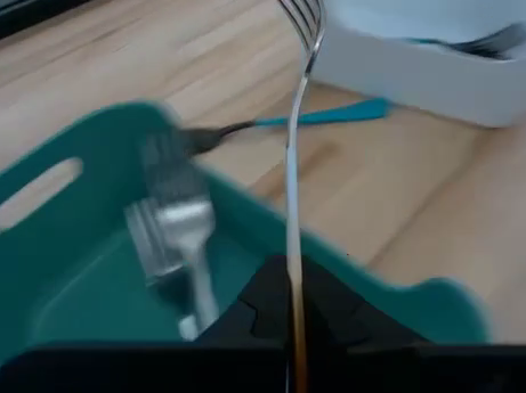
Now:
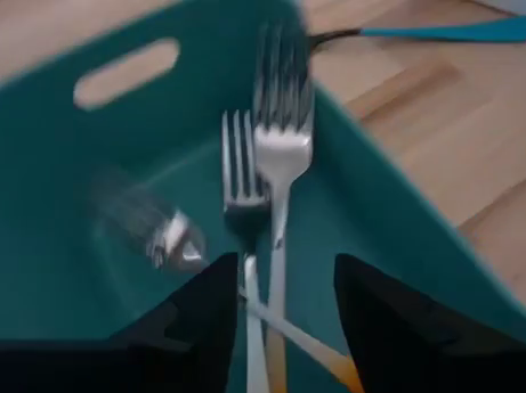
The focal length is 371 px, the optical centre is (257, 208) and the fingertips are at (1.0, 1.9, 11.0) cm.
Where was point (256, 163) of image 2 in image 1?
[164, 238]
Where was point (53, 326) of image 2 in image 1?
out of view
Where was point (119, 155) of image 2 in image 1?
[38, 263]
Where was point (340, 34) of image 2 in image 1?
[239, 126]
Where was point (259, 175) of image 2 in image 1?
[169, 247]
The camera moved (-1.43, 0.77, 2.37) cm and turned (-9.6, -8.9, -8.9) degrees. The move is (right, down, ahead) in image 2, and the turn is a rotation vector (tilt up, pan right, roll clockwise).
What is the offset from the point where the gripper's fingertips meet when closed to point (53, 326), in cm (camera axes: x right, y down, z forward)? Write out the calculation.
Same point in image 1: out of view, so can't triangulate
Depth ≈ 12.7 cm
Right of the camera = (x - centre x) × depth / focal length = (53 - 257) × 12.7 / 371 = -7.0 cm
Down from the camera = (y - centre y) × depth / focal length = (326 - 208) × 12.7 / 371 = 4.0 cm
From the fingertips = (right, down, depth) - fingertips = (-7.0, 4.0, 12.7) - (1.0, 1.9, 11.0) = (-8.0, 2.1, 1.7) cm
Between the fingers? no
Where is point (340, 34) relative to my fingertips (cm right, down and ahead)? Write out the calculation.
Same point in image 1: (239, 126)
Lens distortion: small
Corrected for the turn = (239, 126) rotated by (9.6, 8.9, 8.9) degrees = (316, 60)
Parallax in y = 60 - 34 = 26 px
Pixels from centre = 60 - 208 = -148 px
Depth = (focal length × move down - pixels from centre × move ahead) / parallax = (371 × 0.77 - (-148) × 2.37) / 26 = (285.67 - (-350.76)) / 26 = 636.43 / 26 = 24.5 cm
Right of the camera = (x - centre x) × depth / focal length = (340 - 257) × 24.5 / 371 = 5.5 cm
Down from the camera = (y - centre y) × depth / focal length = (34 - 208) × 24.5 / 371 = -11.5 cm
From the fingertips = (right, down, depth) - fingertips = (5.5, -11.5, 24.5) - (1.0, 1.9, 11.0) = (4.5, -13.4, 13.5) cm
Between the fingers? no
